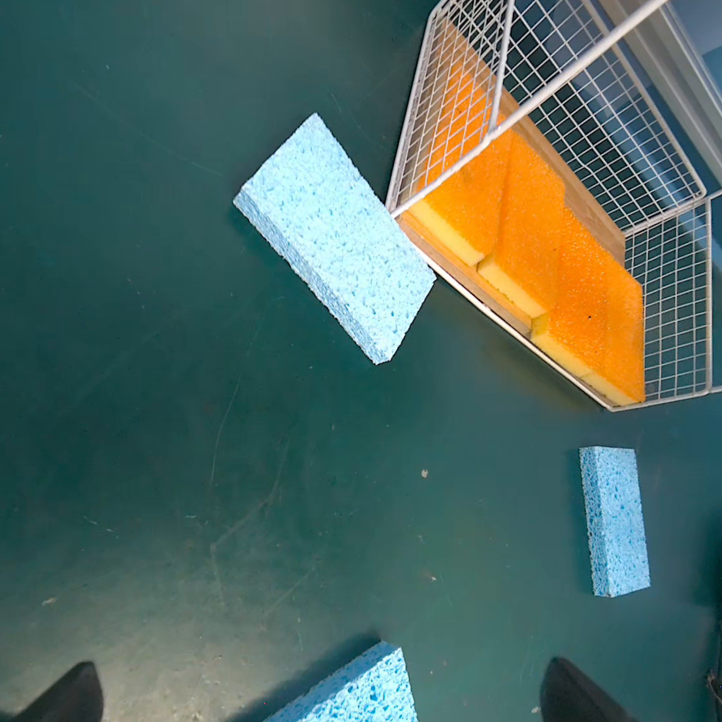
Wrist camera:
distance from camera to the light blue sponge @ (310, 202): 23.7 cm
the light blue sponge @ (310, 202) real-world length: 11.5 cm
